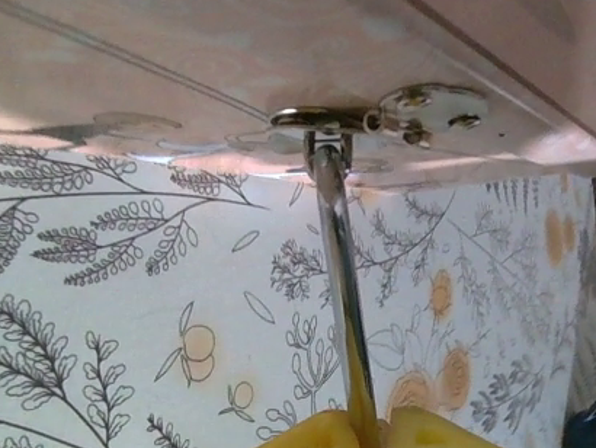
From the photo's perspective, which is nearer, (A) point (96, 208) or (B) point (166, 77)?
(B) point (166, 77)

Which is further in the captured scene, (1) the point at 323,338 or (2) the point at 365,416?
(1) the point at 323,338

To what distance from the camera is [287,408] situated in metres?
0.160

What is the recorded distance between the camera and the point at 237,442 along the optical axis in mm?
146

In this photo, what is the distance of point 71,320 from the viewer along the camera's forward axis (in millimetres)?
117

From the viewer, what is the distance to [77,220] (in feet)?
0.395

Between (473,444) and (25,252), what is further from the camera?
(25,252)

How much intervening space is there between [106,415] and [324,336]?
0.240 feet

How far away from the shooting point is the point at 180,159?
0.433 ft

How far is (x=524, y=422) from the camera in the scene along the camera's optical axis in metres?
0.301

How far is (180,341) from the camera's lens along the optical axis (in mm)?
136

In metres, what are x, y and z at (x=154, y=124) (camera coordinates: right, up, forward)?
(-0.024, 0.017, 0.100)

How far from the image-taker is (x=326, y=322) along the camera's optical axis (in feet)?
0.582

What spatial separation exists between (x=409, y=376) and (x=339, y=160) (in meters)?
0.146

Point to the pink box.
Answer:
(191, 2)

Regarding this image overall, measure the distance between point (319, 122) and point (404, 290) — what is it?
0.138 meters

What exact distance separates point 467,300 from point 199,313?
156 millimetres

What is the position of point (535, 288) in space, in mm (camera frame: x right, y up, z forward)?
(146, -40, 332)
